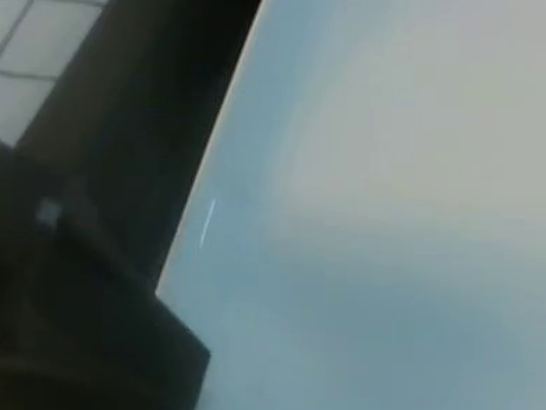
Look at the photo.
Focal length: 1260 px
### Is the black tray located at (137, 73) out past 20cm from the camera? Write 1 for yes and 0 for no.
1

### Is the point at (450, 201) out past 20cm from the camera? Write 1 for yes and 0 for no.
1

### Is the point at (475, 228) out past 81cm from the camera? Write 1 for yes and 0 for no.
0

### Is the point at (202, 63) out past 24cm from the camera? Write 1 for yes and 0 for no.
1

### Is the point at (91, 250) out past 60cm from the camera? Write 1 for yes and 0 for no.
0

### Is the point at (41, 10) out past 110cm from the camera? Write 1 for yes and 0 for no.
0

